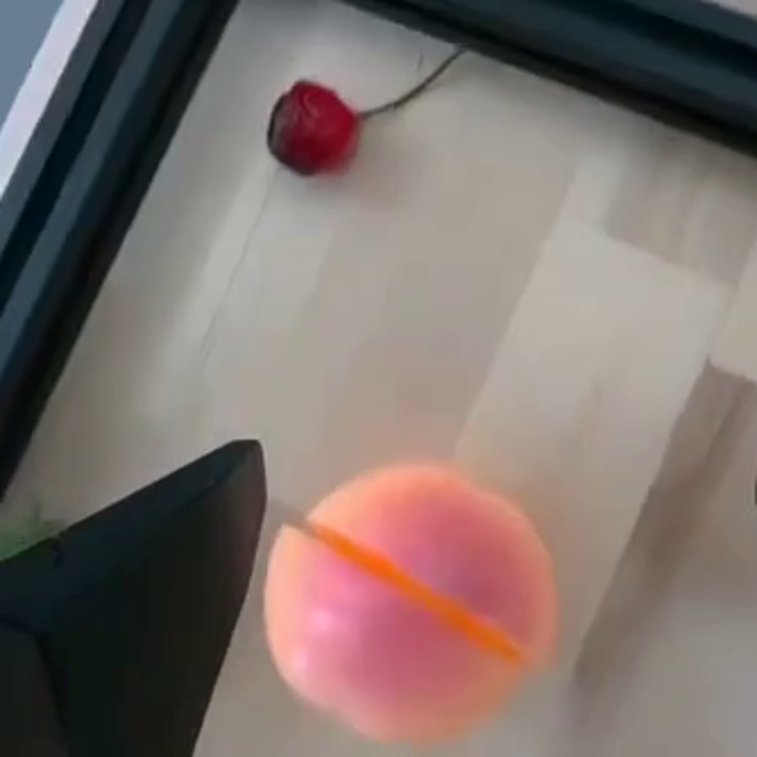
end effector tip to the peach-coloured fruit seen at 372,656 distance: 46 millimeters
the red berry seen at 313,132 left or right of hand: left
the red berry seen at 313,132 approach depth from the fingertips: 74 millimeters
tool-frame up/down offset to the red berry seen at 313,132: up by 43 millimeters
